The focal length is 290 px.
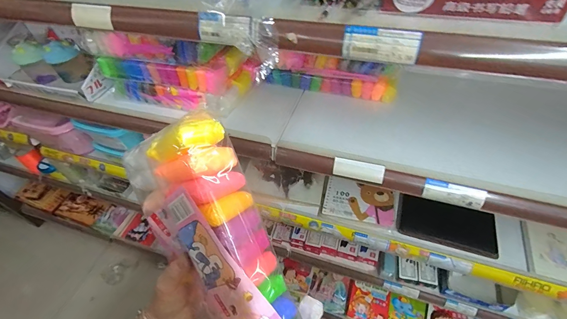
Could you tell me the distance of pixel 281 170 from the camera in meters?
0.839

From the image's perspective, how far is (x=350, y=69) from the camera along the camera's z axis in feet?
2.055

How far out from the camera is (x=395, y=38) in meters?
0.341

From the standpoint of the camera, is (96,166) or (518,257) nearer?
(518,257)

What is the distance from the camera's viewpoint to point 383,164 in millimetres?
524

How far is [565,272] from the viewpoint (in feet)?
2.034

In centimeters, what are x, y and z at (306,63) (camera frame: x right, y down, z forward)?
(5.1, -21.7, 65.4)

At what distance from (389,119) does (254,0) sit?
0.483 m

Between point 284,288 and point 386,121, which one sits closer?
point 284,288

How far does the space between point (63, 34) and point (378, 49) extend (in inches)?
35.74

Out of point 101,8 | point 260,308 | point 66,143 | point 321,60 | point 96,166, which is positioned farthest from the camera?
point 96,166

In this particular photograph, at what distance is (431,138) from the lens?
734 mm

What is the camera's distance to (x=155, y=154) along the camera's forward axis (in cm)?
26.5

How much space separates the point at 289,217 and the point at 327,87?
1.133ft

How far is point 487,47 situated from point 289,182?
0.566 m

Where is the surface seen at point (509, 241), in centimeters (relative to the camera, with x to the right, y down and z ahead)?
(51.8, 18.8, 66.6)

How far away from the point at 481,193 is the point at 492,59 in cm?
24.2

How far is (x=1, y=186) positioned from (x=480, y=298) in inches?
88.23

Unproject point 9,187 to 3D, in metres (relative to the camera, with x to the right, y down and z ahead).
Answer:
(-1.512, 0.155, 1.600)

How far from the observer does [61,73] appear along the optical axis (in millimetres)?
808

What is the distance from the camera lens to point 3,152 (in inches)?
54.96

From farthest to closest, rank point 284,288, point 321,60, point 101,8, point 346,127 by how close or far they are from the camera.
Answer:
point 346,127 → point 321,60 → point 101,8 → point 284,288
